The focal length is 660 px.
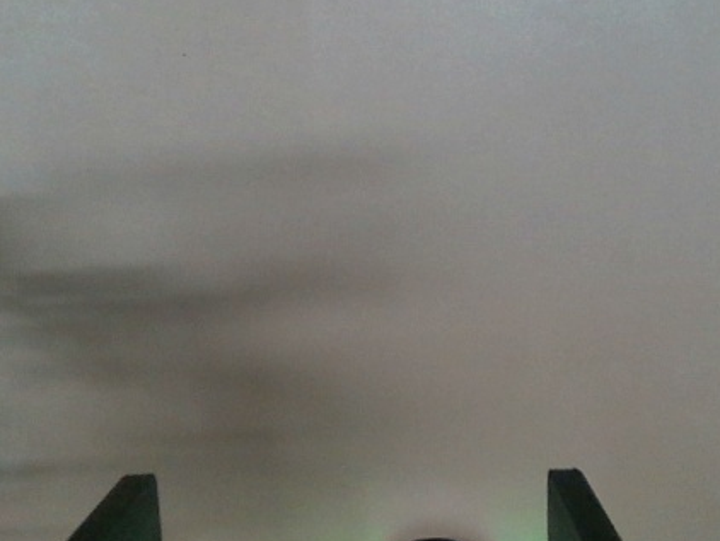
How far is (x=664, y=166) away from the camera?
22.27 inches

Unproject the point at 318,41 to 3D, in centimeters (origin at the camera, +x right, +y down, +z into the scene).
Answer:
(-3.5, -19.5, 55.7)

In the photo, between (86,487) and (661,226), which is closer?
(661,226)

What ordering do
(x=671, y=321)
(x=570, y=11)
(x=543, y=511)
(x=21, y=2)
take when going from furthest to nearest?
(x=543, y=511)
(x=671, y=321)
(x=21, y=2)
(x=570, y=11)

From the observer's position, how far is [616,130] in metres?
0.559

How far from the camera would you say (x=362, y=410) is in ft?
2.213

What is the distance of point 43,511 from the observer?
2.468ft

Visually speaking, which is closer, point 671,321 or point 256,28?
point 256,28

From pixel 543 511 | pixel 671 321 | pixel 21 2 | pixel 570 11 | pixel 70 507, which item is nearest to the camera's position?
pixel 570 11

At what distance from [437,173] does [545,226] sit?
0.110 meters

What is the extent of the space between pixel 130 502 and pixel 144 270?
53.0 cm

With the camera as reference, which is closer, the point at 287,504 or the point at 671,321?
the point at 671,321

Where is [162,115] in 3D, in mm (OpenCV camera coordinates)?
(-174, -138, 591)

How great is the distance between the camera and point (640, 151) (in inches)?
22.16

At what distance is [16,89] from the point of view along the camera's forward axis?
59.5cm

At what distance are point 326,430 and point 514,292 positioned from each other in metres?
0.239

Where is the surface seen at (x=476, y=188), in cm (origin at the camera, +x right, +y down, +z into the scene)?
(10.6, -7.4, 58.8)

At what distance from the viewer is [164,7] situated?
56.0 cm

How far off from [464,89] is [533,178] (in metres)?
0.100

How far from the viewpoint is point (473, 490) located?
2.284ft

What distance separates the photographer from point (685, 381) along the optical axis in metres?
0.634

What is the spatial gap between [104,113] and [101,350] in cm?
23.6

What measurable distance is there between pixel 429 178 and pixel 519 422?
267mm
